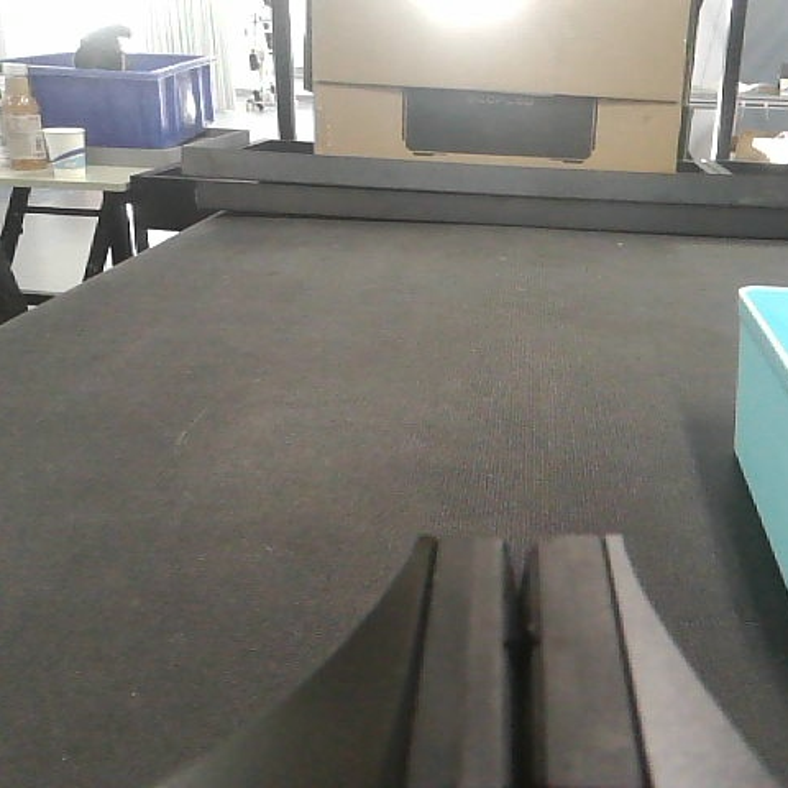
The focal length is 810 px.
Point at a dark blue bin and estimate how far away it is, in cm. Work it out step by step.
Location: (120, 91)
Edges: (109, 69), (109, 148)
Apparent size = 148 − 69 = 79 px
Physical size ≈ 13.7 cm
Distance = focal length × physical size ÷ apparent size = 810 × 13.7 ÷ 79 = 140.5 cm
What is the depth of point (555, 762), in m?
0.071
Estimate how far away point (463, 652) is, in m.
0.084
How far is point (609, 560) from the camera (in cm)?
9.9
